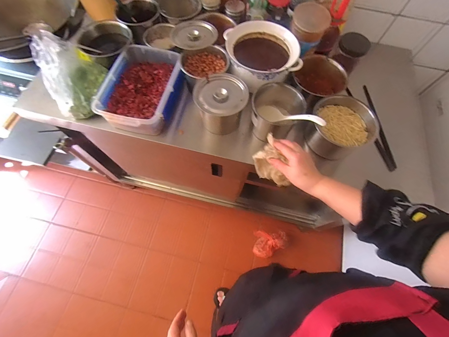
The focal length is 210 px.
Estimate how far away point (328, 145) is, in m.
0.548
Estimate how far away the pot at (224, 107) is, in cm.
59.4
